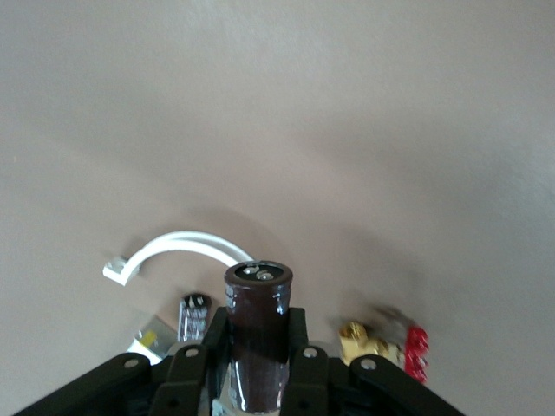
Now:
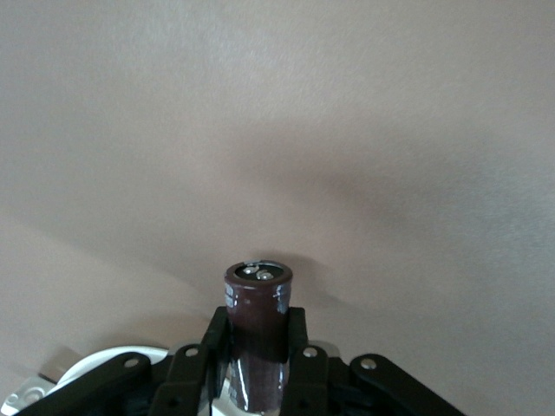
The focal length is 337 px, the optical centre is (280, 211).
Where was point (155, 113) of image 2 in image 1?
[193, 72]
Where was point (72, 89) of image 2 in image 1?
[141, 59]
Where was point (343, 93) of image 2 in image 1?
[309, 53]
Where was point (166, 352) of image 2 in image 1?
[202, 234]
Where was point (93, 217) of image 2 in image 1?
[154, 144]
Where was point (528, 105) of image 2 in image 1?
[423, 55]
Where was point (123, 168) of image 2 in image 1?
[173, 109]
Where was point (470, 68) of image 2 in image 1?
[386, 34]
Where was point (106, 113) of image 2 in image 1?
[162, 74]
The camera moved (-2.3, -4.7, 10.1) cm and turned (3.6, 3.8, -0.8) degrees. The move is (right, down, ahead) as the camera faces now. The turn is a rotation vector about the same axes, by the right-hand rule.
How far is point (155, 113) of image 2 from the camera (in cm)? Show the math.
Match in image 1: (193, 72)
Lens distortion: small
Without the rotation = (193, 72) rotated by (-3.6, -3.8, 0.8) degrees = (173, 92)
Parallax in y = 92 − 113 = -21 px
Pixels from centre = 92 − 211 = -119 px
Depth = (focal length × move down − pixels from centre × move ahead) / parallax = (337 × (-4.7) − (-119) × 10.1) / (-21) = (-1583.9 − (-1201.9)) / (-21) = -382 / (-21) = 18.2 cm
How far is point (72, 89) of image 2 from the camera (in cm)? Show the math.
Match in image 1: (141, 59)
Lens distortion: small
Without the rotation = (141, 59) rotated by (-3.6, -3.8, 0.8) degrees = (120, 78)
Parallax in x = 120 − 72 = 48 px
Pixels from centre = 120 − 280 = -160 px
Depth = (focal length × move right − pixels from centre × move ahead) / parallax = (337 × (-2.3) − (-160) × 10.1) / 48 = (-775.1 − (-1616)) / 48 = 840.9 / 48 = 17.5 cm
